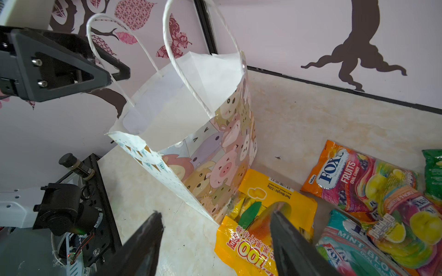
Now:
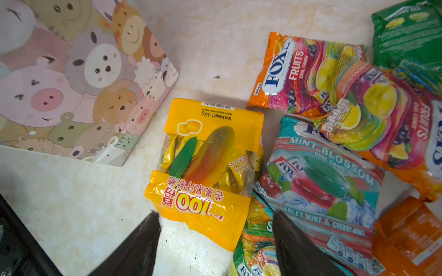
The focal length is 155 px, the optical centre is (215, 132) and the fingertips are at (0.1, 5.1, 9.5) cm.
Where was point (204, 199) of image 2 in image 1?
[261, 254]
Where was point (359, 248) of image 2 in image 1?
out of view
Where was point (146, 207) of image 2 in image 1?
[205, 242]
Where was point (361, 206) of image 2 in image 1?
out of view
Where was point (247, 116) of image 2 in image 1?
[303, 200]
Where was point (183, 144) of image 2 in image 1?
[250, 203]
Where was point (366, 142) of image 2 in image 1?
[412, 260]
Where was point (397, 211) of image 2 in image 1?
out of view
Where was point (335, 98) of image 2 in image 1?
[382, 211]
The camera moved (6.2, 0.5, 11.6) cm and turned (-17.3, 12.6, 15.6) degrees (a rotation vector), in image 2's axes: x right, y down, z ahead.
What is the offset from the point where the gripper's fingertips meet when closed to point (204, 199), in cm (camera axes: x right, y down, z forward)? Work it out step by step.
Match in image 1: (261, 254)
Lens distortion: small
Without the rotation = (261, 254) rotated by (17.3, -12.6, -15.6) degrees = (241, 179)
Parallax in x = 241 - 204 = 37 px
Pixels from centre = 241 - 215 = 26 px
Depth = (focal length * move right - pixels from centre * move ahead) / parallax = (155 * 6.2 - 26 * 11.6) / 37 = (961 - 301.6) / 37 = 659.4 / 37 = 17.8 cm
Right of the camera ≈ -1.3 cm
Down from the camera ≈ 7.2 cm
From the fingertips = (right, down, depth) - fingertips = (-1.3, 7.2, 17.8) - (0.1, 5.1, 9.5) = (-1.4, 2.1, 8.3) cm
Between the fingers? no
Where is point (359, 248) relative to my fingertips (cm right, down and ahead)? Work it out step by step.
Match in image 1: out of view, so can't triangulate
Depth ≈ 15.2 cm
Right of the camera ≈ 14.2 cm
Down from the camera ≈ 10.7 cm
From the fingertips = (right, down, depth) - fingertips = (14.2, 10.7, 15.2) - (0.1, 5.1, 9.5) = (14.1, 5.6, 5.7) cm
Between the fingers? no
